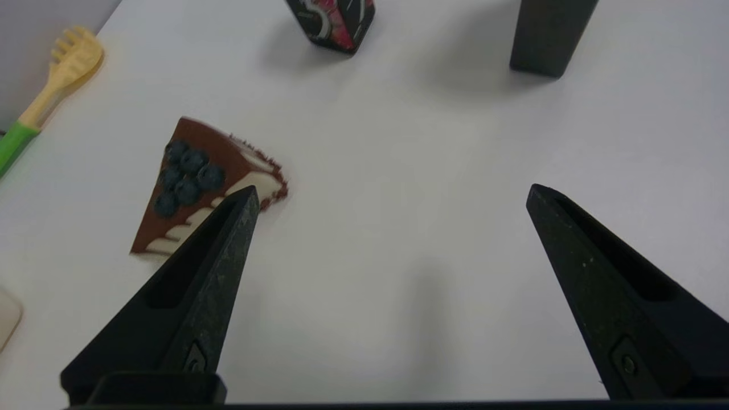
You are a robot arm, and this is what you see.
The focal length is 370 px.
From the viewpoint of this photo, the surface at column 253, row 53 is 288 mm away.
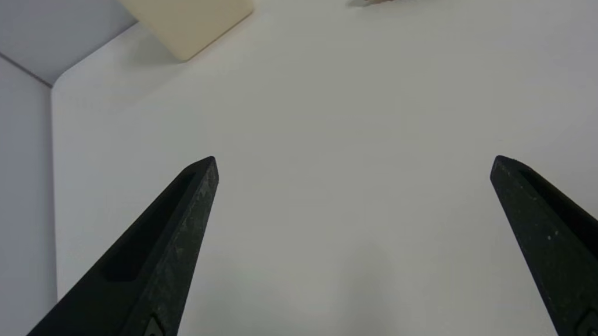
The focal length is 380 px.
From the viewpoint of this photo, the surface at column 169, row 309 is 85 mm away.
